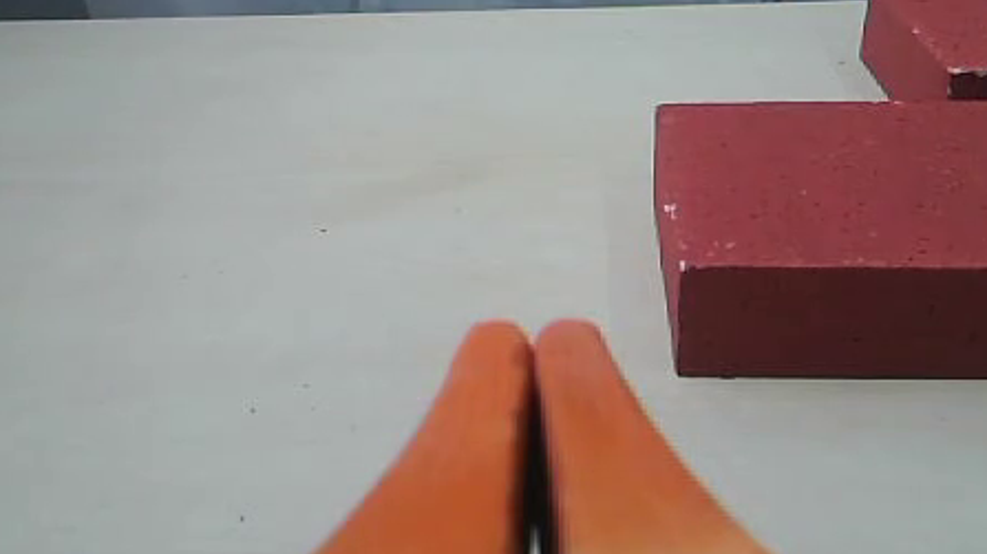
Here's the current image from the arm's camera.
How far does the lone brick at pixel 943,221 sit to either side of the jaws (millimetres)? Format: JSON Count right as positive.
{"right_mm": 149}
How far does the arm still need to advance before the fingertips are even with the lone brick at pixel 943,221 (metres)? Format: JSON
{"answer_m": 0.251}
